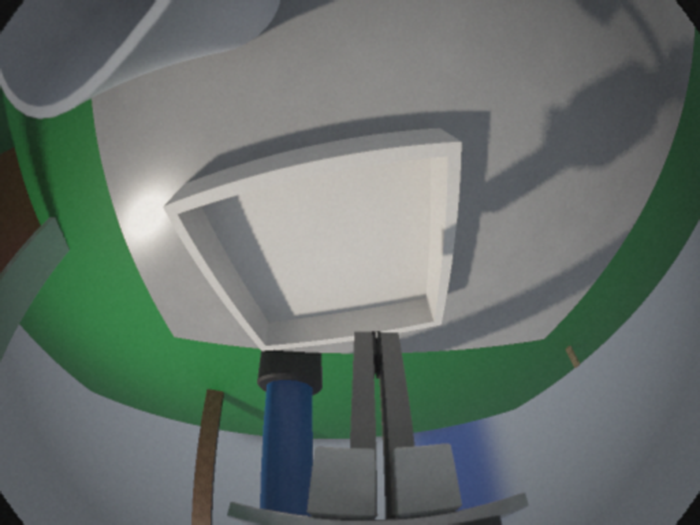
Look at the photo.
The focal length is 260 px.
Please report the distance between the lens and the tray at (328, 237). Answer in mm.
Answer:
179 mm
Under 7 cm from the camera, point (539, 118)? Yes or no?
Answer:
No
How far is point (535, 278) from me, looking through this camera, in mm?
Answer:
234 mm
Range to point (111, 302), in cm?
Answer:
114 cm
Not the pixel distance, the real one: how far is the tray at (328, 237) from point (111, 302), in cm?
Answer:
179 cm
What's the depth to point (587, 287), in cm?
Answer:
26 cm
